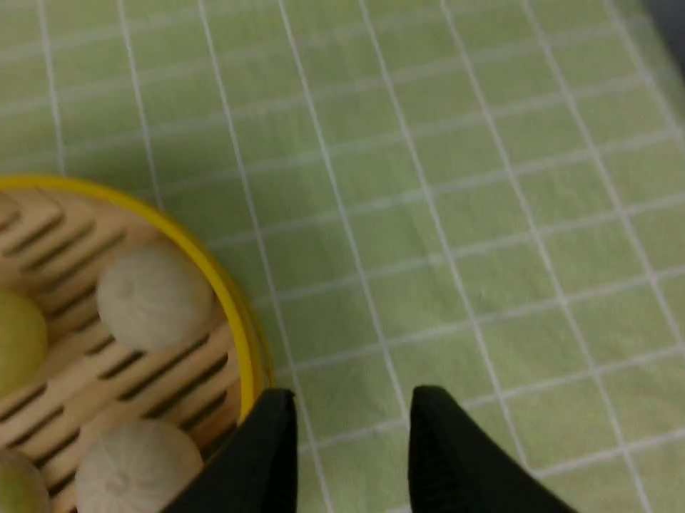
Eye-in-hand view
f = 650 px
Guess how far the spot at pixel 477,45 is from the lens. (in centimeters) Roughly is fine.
41 centimeters
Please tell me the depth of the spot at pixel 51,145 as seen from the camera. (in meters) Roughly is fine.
0.39 meters
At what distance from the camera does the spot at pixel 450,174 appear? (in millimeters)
376 millimeters
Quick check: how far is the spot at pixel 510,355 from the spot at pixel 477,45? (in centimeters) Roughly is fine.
20 centimeters
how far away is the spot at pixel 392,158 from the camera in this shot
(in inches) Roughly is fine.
15 inches
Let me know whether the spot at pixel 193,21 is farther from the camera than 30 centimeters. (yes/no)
yes
